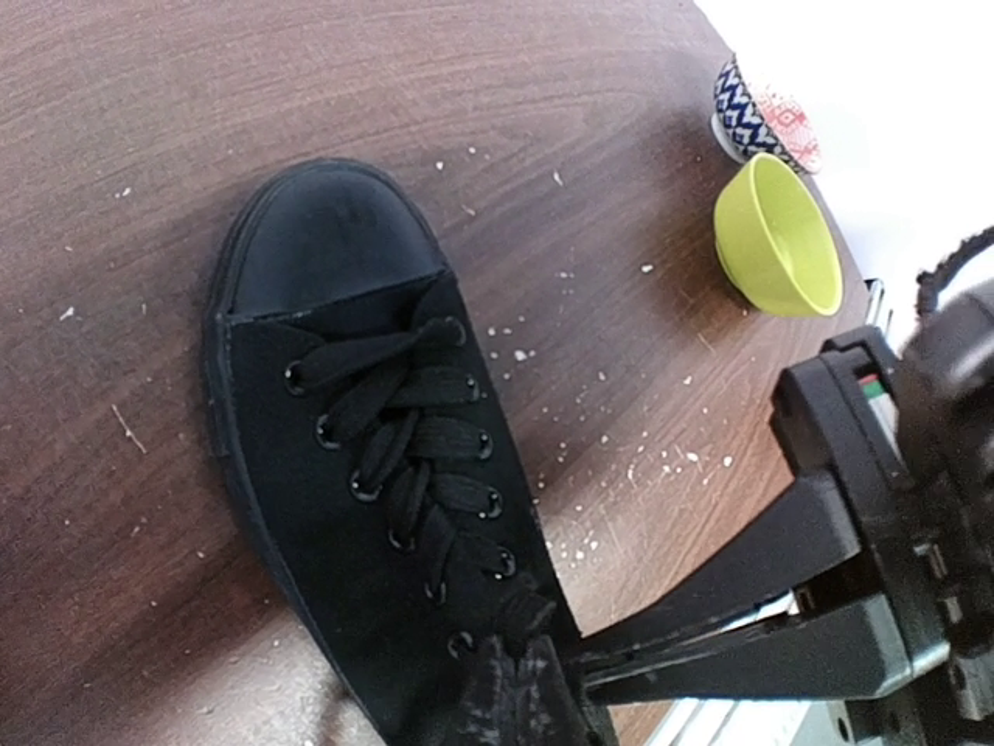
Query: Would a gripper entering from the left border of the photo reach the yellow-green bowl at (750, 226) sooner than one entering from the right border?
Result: no
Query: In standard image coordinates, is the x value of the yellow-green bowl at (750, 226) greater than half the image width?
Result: yes
